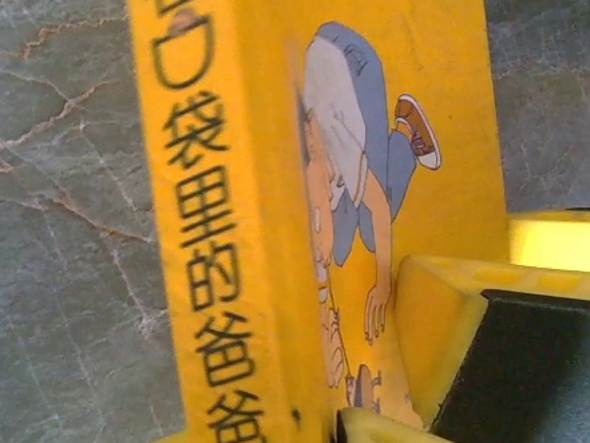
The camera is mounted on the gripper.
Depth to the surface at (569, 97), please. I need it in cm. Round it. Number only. 21
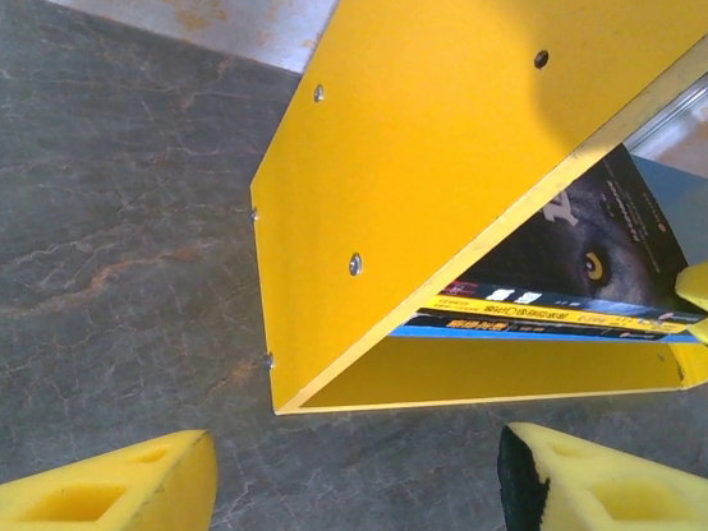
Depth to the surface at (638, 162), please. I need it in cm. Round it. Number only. 49
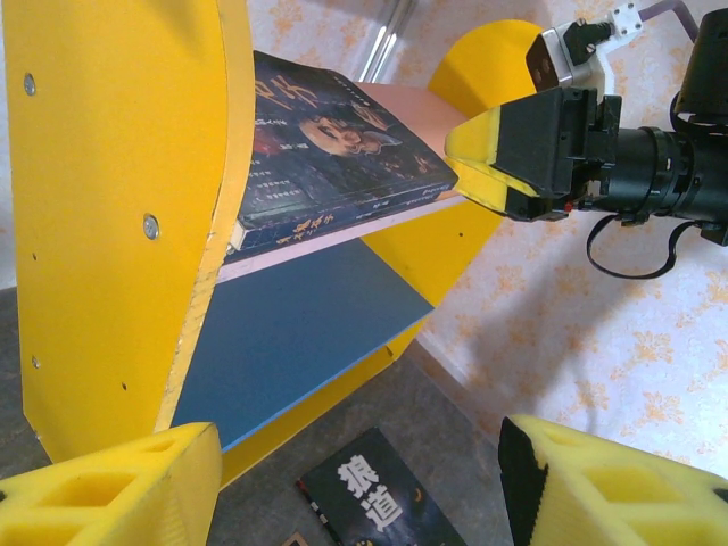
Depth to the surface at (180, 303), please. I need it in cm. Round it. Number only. 21
